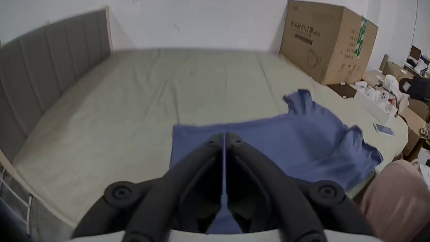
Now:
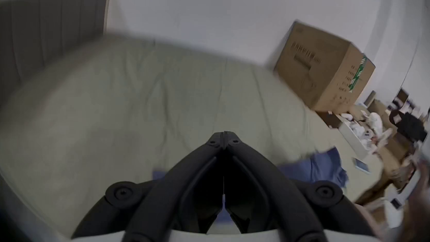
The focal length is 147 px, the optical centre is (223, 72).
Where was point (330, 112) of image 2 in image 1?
[342, 83]
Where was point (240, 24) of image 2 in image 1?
[236, 17]
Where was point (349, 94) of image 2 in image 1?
[357, 60]
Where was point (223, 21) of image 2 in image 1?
[219, 17]
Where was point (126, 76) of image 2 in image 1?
[137, 86]
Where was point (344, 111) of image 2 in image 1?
[357, 79]
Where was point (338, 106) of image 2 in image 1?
[349, 75]
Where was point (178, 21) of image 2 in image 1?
[177, 27]
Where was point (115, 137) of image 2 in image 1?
[133, 137]
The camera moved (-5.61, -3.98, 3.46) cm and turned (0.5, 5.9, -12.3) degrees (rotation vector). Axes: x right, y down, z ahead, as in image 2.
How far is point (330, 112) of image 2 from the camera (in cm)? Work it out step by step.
Match in image 1: (342, 83)
Lens distortion: too large to triangulate
Estimated depth ≈ 87.3 cm
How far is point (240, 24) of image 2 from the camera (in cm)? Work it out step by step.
Match in image 1: (236, 17)
Lens distortion: small
With the camera's turn undone = (236, 17) rotated by (-0.5, -5.9, 12.3) degrees = (232, 21)
Disparity in x = 232 − 240 = -8 px, too small to triangulate
Estimated depth ≈ 111.0 cm
